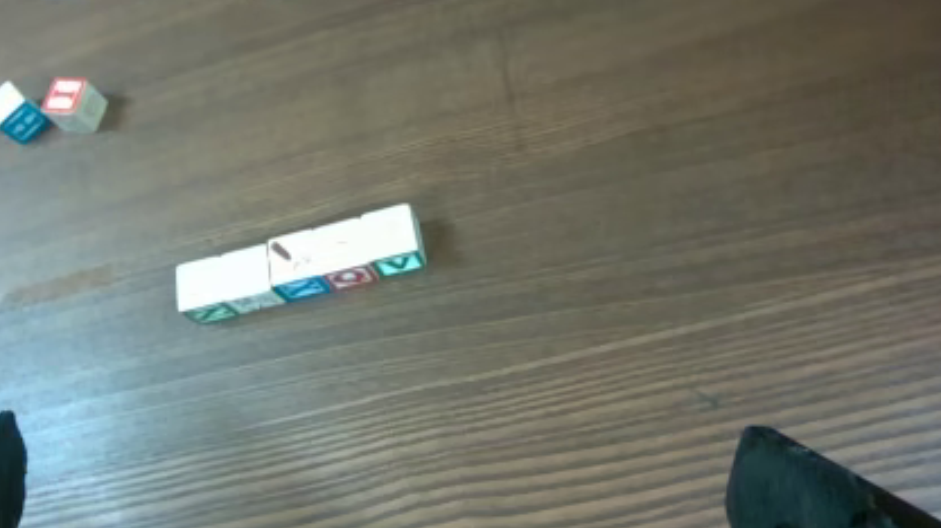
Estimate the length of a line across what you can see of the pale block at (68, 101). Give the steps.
Physical size ≈ 3.9 cm
Endpoints: (50, 92), (100, 117)
Apparent size = sqrt((100 - 50)^2 + (117 - 92)^2) = 56 px
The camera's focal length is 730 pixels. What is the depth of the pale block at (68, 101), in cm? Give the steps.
Depth = focal length * physical size / apparent size = 730 * 3.9 / 56 = 50.8 cm
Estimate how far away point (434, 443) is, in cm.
39.7
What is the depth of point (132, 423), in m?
0.446
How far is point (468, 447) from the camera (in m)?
0.392
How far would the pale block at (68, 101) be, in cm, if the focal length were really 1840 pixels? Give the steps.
Depth = focal length * physical size / apparent size = 1840 * 3.9 / 56 = 128.1 cm
